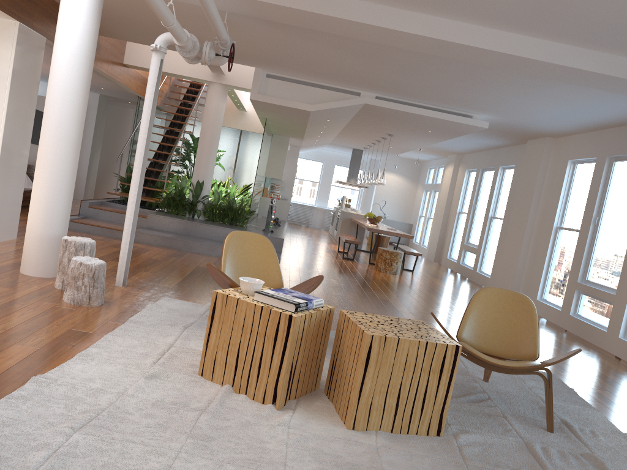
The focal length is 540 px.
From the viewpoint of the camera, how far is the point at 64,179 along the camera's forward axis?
466 centimetres

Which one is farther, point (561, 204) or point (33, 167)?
point (33, 167)

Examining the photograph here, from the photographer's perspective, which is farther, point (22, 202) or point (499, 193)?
point (499, 193)

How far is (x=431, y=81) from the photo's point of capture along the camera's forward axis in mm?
6427

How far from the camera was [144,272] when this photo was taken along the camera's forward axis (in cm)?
573

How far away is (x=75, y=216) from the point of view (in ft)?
25.7

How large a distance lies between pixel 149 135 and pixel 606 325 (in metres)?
5.62

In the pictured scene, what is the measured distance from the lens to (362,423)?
2815mm

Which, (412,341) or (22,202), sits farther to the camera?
(22,202)

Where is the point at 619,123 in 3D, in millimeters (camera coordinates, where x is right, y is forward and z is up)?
(3778, 6694, 1378)

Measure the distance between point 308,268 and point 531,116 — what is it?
379 cm

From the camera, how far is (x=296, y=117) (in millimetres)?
8687

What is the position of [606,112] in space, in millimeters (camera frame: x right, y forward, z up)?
(3401, 6303, 1418)

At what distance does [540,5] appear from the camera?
3915 mm

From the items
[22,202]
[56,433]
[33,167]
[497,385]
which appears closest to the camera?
[56,433]

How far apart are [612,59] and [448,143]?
6978mm

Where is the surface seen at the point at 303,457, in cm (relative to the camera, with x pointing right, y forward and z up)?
(-5, 242, -99)

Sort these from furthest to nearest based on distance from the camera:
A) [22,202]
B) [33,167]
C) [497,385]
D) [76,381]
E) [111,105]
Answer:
[111,105] → [33,167] → [22,202] → [497,385] → [76,381]

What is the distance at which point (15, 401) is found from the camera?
2.43m

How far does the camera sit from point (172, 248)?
764 cm

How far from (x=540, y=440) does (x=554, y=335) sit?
3.87 m

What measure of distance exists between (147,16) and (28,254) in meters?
2.96

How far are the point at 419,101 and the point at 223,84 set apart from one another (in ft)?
10.4
